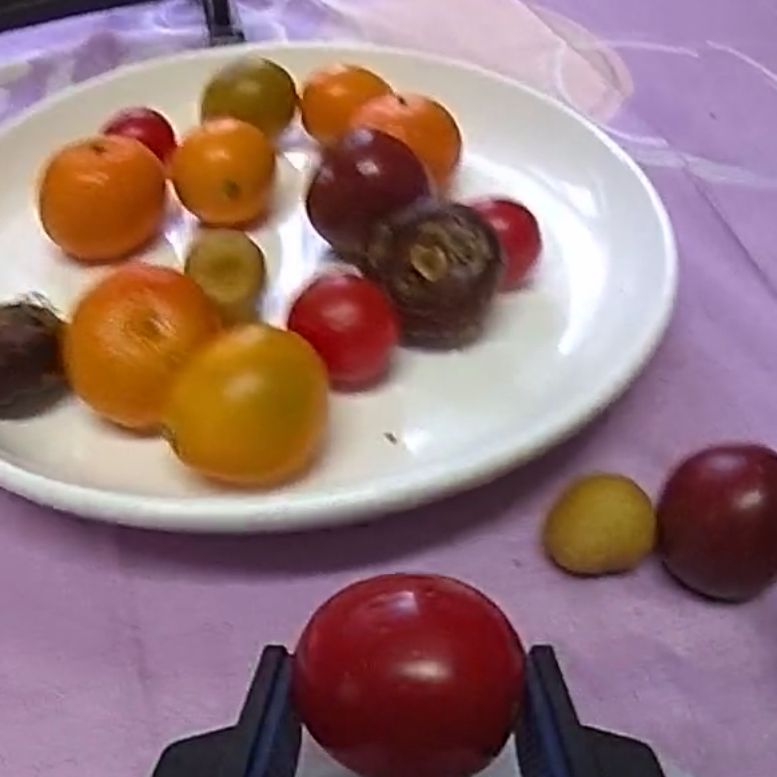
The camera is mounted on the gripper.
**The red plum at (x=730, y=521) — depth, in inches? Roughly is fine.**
7

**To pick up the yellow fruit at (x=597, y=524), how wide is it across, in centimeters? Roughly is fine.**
3

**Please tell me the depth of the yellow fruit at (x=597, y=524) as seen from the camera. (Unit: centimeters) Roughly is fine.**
20

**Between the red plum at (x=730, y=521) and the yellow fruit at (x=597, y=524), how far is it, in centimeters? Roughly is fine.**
3

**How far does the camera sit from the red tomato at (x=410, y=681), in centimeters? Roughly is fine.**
10

